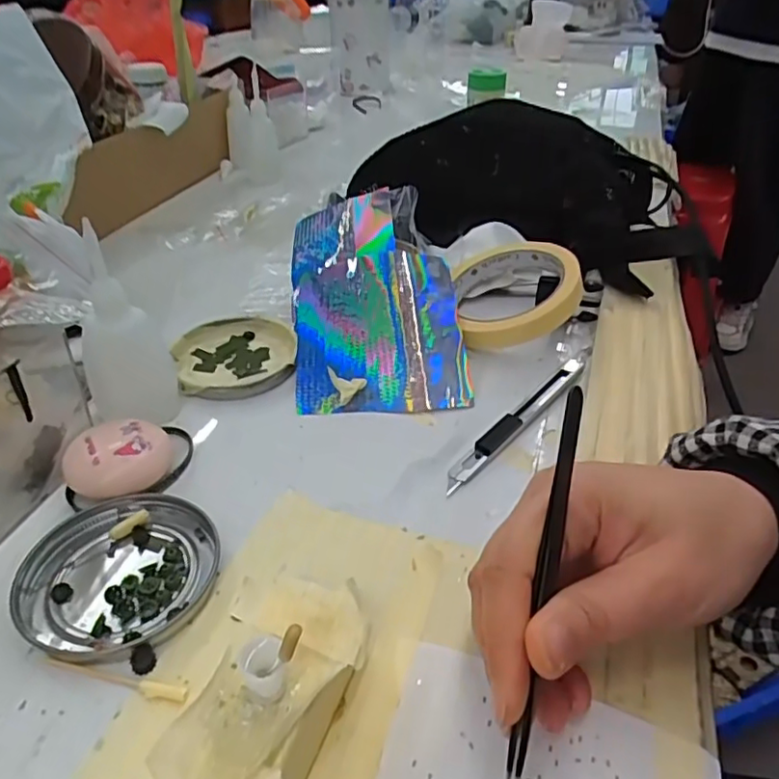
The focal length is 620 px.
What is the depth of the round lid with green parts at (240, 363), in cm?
39.2
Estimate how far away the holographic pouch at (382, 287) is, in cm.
40.7
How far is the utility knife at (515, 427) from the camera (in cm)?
34.6
